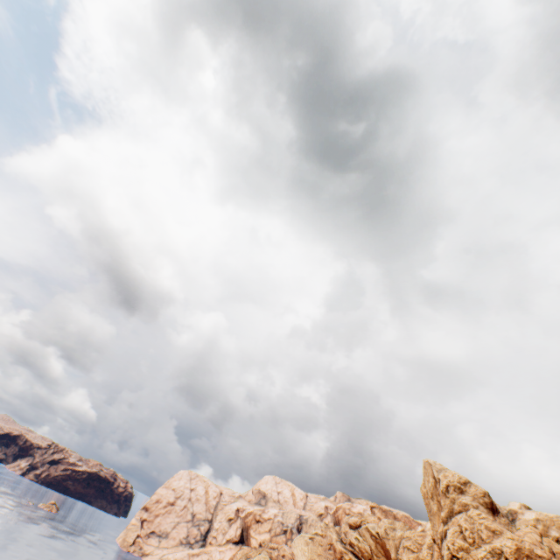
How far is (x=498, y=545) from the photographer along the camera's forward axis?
146ft

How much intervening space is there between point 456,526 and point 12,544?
89800mm

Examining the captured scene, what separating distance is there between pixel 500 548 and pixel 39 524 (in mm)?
110820

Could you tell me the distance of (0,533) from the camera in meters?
62.2

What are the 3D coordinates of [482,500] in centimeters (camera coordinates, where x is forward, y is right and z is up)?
(5384, 3895, -4232)

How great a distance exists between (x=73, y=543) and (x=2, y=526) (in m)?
19.5

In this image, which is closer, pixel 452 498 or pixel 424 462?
pixel 452 498

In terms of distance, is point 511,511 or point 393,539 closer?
point 511,511

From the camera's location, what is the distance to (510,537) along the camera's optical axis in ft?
149

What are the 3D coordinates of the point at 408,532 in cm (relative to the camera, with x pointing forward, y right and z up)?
(6688, 3062, -6029)

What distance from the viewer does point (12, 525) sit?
69312mm

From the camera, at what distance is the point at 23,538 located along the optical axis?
64.9 metres

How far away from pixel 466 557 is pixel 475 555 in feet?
4.62

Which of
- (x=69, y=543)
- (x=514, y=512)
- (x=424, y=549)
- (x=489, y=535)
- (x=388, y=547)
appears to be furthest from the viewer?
(x=69, y=543)

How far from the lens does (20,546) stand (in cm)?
6053

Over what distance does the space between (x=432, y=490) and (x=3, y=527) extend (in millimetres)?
99355

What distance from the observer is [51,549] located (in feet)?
218

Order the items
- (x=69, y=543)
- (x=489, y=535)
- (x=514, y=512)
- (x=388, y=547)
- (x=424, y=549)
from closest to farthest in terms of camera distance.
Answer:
(x=489, y=535) < (x=514, y=512) < (x=424, y=549) < (x=388, y=547) < (x=69, y=543)

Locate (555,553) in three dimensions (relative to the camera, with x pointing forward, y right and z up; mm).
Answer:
(46062, 45271, -44983)

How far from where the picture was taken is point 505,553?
41.8 m

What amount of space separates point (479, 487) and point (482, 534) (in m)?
11.2

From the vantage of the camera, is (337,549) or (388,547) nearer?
(388,547)

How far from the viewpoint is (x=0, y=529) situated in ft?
209
